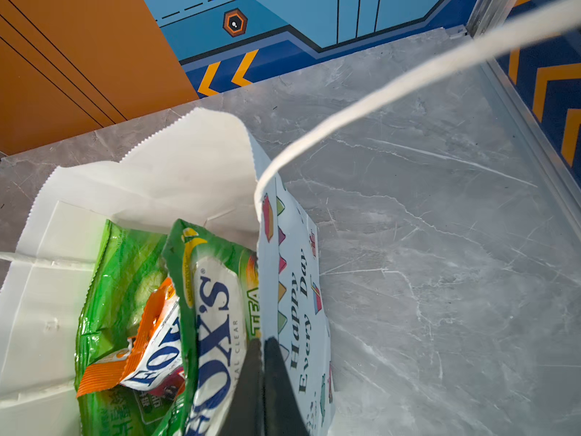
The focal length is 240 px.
### Camera-wise, the spot at pixel x=208, y=61 or the spot at pixel x=341, y=232, which is closer?
The spot at pixel x=341, y=232.

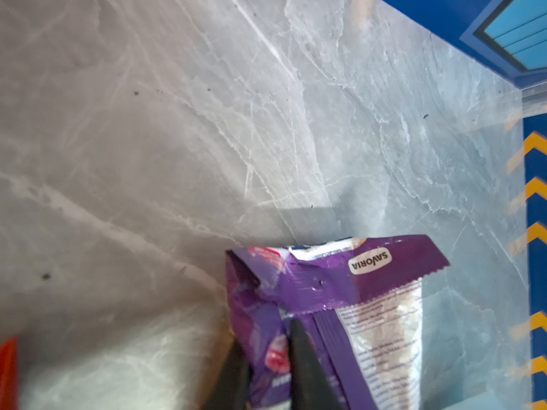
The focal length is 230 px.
### Camera-wise, the spot at pixel x=499, y=21 or the spot at pixel x=59, y=228, which is closer?
The spot at pixel x=59, y=228.

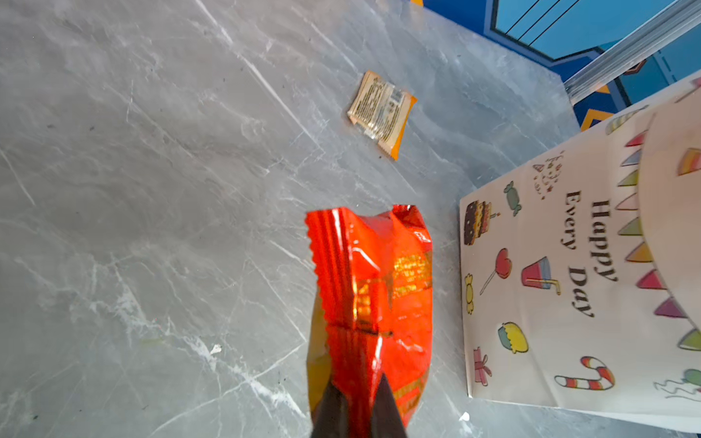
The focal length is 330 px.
### Camera-wise, the spot at pixel x=623, y=320 or the spot at pixel x=254, y=182, which is closer?
The spot at pixel x=623, y=320.

